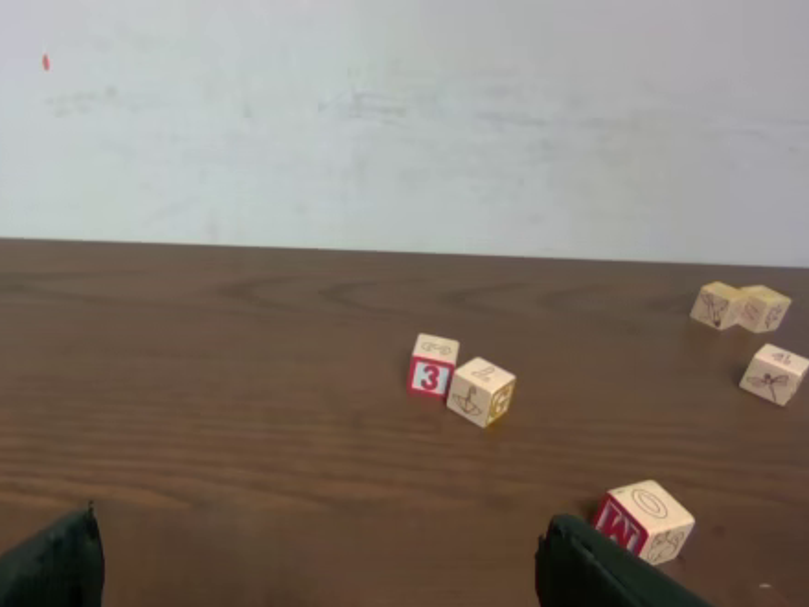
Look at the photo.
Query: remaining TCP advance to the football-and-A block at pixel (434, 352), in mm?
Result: ~286mm
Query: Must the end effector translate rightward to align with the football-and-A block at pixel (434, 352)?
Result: yes
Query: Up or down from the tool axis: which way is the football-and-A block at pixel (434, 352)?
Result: down
